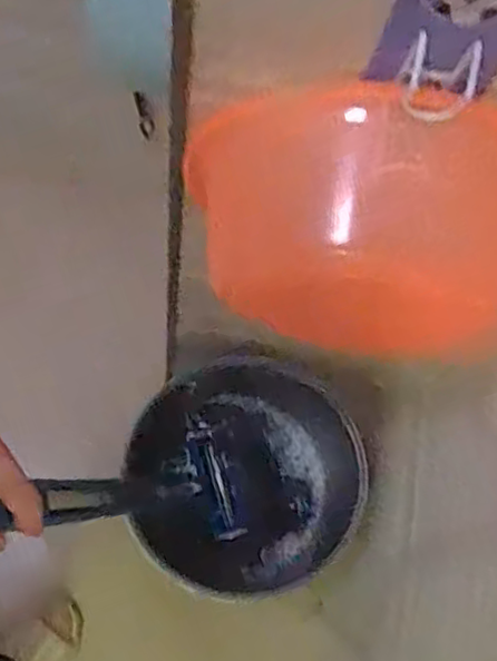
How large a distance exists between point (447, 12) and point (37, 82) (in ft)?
3.19

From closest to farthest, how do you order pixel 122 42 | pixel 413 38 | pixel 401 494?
pixel 413 38 < pixel 401 494 < pixel 122 42

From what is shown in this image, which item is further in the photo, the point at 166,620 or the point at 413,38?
the point at 166,620

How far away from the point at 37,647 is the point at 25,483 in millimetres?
850

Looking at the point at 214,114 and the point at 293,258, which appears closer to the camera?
the point at 214,114

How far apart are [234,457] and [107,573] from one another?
1.341 ft

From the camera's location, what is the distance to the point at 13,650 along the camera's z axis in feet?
3.64

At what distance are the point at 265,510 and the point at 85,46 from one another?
750 mm

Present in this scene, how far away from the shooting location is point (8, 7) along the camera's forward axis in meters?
1.08

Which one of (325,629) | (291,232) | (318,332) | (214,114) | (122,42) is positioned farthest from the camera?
(325,629)

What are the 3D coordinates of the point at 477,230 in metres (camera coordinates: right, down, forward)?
(0.152, -0.065, 0.522)

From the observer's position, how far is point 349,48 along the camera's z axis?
16.33 inches

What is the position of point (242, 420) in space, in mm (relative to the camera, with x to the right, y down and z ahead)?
(-10, 141, 1133)

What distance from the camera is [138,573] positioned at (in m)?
1.33

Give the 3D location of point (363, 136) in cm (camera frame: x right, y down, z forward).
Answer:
(6.8, -11.6, 47.1)

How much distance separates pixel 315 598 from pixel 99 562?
1.344ft

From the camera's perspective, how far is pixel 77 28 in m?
1.09

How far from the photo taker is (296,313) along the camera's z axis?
58.9 centimetres

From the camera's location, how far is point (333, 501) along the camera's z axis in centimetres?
110.0

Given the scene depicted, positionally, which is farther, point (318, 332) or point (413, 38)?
point (318, 332)

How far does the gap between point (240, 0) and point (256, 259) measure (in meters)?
0.20

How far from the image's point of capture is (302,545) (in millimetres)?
1100

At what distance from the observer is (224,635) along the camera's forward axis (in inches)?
50.73
